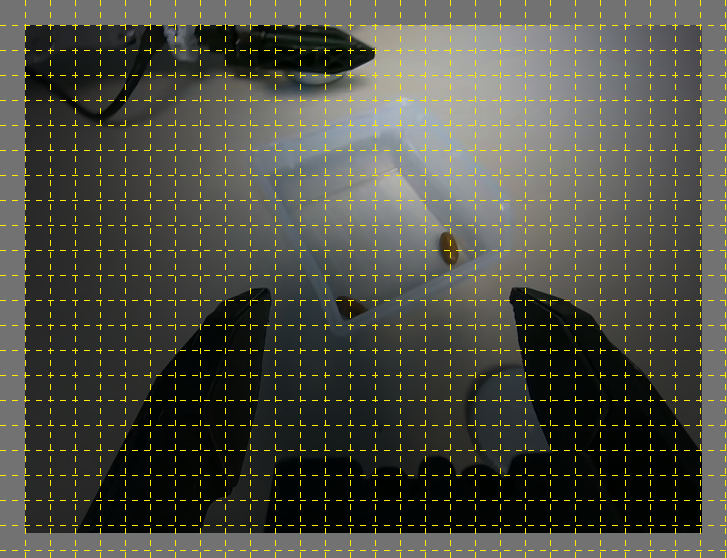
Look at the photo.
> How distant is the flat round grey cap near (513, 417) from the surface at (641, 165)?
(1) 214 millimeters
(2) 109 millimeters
(1)
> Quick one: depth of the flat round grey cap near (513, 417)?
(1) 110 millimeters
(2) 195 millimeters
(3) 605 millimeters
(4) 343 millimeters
(2)
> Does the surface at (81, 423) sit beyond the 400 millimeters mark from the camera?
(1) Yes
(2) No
(2)
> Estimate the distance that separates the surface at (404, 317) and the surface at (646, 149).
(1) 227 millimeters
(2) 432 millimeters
(1)
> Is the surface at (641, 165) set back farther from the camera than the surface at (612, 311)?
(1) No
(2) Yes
(2)
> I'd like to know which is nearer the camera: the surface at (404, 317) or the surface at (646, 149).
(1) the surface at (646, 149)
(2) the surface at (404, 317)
(2)
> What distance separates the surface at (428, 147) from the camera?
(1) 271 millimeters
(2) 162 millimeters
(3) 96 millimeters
(1)
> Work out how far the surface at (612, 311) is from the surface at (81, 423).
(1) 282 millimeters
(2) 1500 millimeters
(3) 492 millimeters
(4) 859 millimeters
(1)
